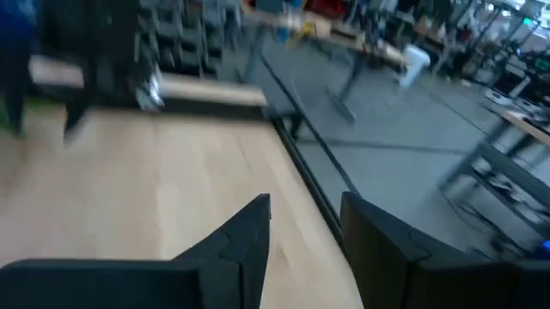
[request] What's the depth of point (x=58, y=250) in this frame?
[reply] Maybe 35 cm.
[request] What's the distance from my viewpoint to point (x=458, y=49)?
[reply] Maybe 523 cm.
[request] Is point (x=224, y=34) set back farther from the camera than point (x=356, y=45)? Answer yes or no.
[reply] no
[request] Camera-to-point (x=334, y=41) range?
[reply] Around 234 cm.
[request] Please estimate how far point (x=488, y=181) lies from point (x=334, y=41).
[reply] Around 178 cm, point to point.
